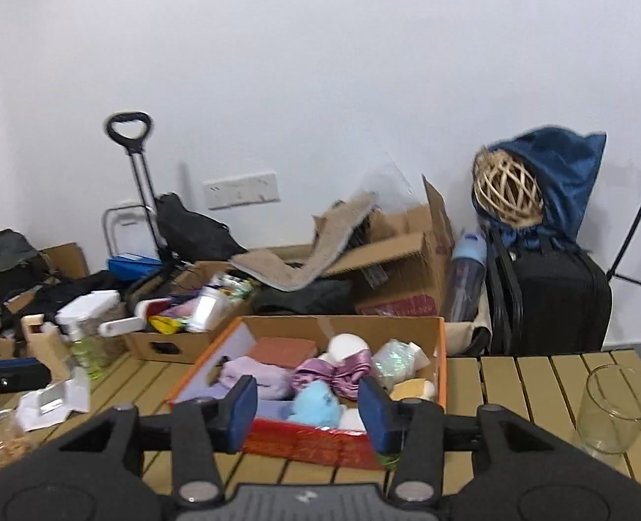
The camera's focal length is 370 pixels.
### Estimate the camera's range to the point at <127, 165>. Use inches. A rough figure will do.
46 inches

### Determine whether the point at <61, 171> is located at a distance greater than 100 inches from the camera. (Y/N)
N

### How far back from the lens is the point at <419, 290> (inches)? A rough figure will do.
27 inches

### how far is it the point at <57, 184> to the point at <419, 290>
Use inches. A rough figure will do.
59 inches

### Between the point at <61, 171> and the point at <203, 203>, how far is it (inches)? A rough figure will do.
29 inches

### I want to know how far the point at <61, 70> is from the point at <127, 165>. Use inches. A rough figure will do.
23 inches

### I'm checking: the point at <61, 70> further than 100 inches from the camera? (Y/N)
N

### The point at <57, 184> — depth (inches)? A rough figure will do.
50 inches

